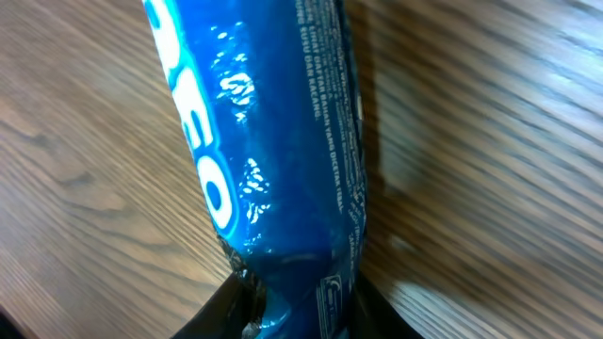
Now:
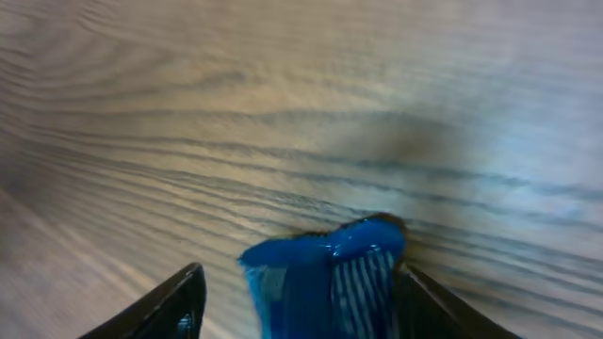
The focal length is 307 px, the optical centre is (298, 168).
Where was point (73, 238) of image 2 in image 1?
out of view
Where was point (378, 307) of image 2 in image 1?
moved
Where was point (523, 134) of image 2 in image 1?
out of view
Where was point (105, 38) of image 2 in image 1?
out of view
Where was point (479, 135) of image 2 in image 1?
out of view
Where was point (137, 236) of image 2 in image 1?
out of view
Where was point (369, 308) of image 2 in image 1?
moved
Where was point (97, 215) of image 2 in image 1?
out of view
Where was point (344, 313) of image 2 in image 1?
moved
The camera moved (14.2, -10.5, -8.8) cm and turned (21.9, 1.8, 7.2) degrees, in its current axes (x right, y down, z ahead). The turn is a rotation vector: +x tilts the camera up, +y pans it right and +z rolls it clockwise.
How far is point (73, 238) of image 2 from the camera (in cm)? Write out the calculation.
Same point in image 1: out of view, so can't triangulate
Depth by eye ≈ 18.9 cm
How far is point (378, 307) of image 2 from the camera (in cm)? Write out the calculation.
Same point in image 1: it moved, so can't triangulate
Depth by eye ≈ 10.1 cm
